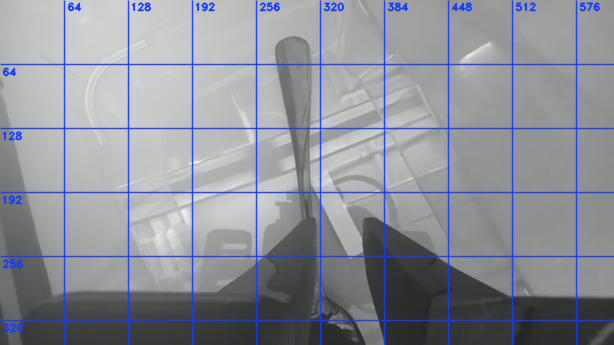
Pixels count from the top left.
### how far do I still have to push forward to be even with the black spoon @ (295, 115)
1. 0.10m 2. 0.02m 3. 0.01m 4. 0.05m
4. 0.05m

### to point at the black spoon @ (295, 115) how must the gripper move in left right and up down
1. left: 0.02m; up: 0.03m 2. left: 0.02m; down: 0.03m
1. left: 0.02m; up: 0.03m

